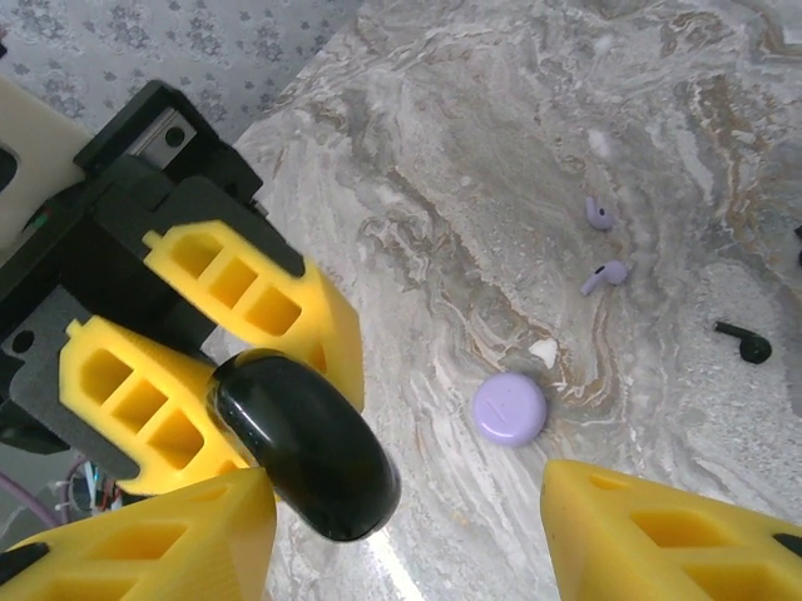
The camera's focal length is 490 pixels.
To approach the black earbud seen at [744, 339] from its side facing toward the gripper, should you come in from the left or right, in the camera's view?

left

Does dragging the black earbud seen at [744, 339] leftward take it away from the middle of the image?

no

